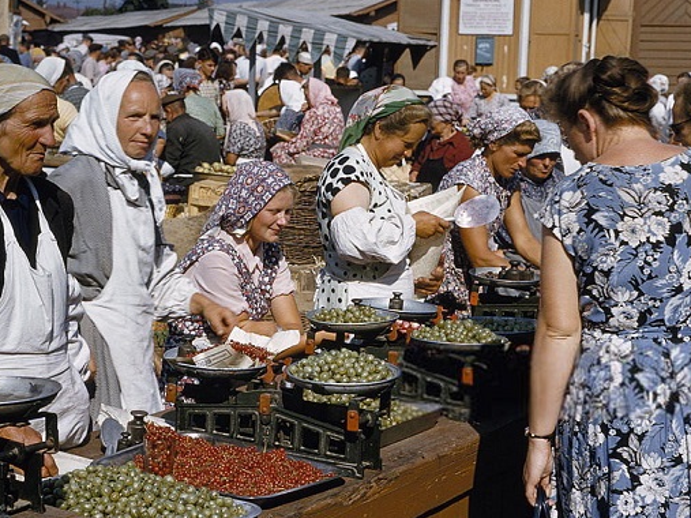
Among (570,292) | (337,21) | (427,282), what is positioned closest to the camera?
(570,292)

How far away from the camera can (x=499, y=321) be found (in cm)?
412

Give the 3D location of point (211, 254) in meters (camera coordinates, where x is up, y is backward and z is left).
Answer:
(0.02, -4.03, 0.44)

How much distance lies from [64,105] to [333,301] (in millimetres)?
4815

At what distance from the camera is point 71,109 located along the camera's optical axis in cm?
851

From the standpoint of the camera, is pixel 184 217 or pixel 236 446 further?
pixel 184 217

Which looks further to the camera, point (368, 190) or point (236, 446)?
point (368, 190)

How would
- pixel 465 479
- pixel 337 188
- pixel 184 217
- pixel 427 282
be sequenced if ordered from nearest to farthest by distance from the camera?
pixel 465 479 < pixel 337 188 < pixel 427 282 < pixel 184 217

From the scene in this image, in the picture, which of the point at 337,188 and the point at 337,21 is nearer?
the point at 337,188

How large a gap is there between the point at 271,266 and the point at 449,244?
101 centimetres

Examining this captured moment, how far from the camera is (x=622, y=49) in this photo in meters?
21.9

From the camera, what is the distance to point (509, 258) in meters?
4.98

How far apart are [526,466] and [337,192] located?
1549 millimetres

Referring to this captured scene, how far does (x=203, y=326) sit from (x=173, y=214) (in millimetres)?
5163

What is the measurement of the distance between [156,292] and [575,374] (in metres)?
1.48

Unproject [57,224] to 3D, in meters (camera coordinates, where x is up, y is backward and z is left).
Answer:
(0.09, -3.10, 0.74)

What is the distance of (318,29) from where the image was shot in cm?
1545

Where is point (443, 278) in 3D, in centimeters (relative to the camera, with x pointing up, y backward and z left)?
(-8, -499, -40)

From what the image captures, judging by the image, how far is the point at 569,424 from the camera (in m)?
2.84

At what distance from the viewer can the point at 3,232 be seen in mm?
2867

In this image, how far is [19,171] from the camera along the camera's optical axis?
293cm

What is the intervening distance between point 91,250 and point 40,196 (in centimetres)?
46

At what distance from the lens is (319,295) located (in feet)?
14.5
